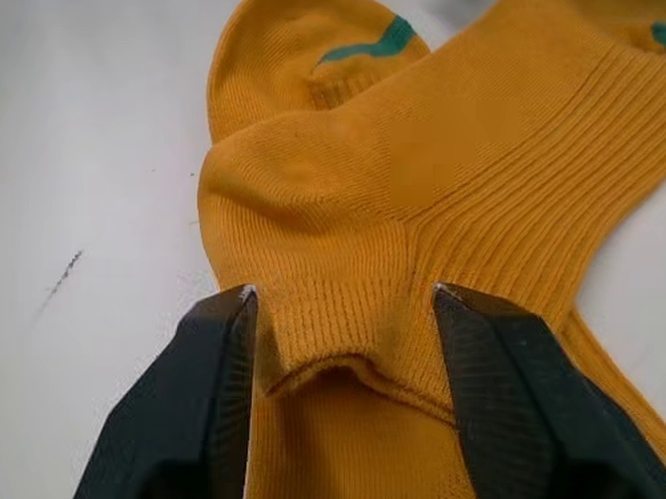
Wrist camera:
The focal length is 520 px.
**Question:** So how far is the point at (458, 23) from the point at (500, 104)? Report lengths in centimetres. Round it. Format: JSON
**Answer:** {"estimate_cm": 5}

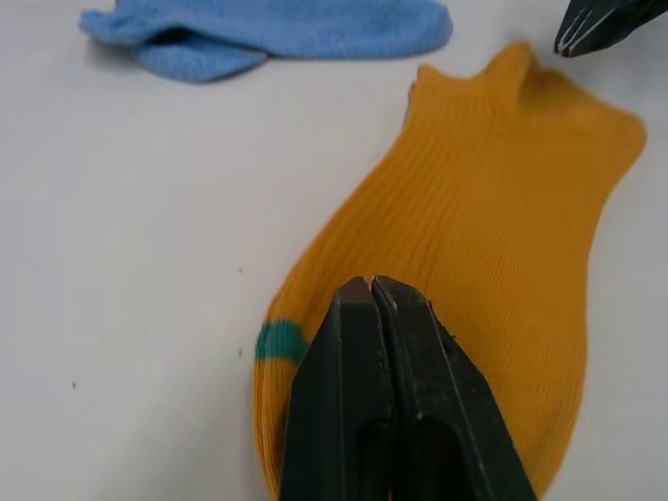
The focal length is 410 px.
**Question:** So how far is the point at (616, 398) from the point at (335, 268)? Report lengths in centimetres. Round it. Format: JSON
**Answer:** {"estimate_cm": 8}

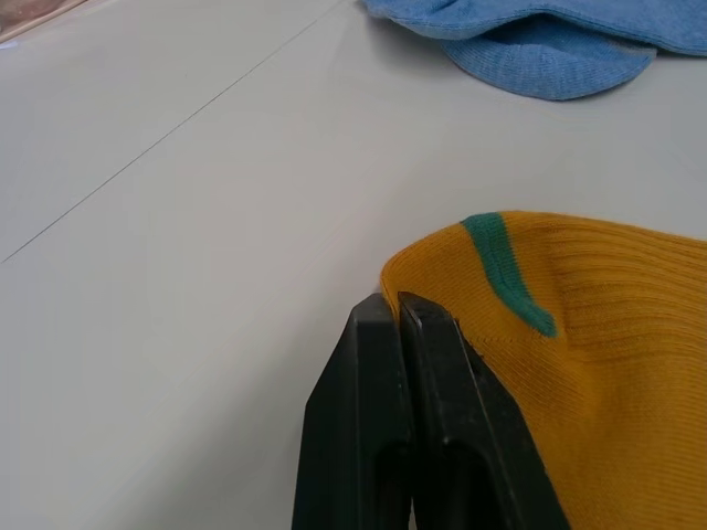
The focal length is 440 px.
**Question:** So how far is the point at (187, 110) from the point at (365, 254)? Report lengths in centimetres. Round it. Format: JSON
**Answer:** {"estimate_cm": 11}

